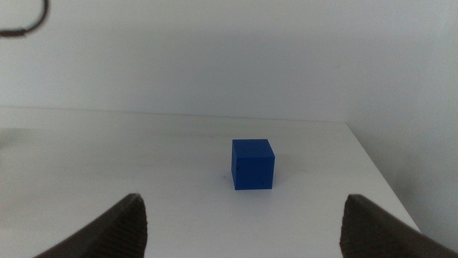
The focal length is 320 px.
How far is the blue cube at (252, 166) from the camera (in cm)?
44.4
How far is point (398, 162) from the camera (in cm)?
68.1
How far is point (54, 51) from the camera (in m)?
0.64
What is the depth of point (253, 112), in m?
0.66
